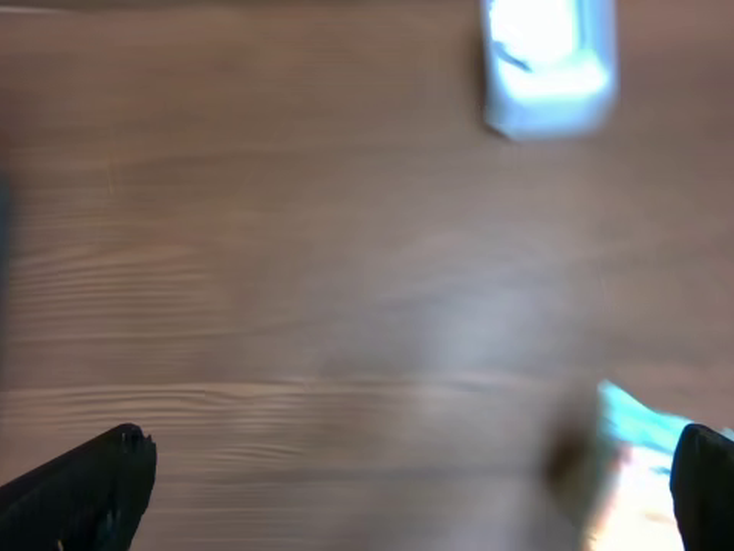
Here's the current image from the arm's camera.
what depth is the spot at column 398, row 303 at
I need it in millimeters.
420 millimeters
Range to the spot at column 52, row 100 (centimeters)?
49.7 centimeters
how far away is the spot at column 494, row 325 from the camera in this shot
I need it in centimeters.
40.8 centimeters
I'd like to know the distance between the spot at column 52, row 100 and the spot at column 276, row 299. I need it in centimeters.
30.0 centimeters
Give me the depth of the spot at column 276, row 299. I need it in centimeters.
43.1 centimeters
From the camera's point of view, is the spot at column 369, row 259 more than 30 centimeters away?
yes
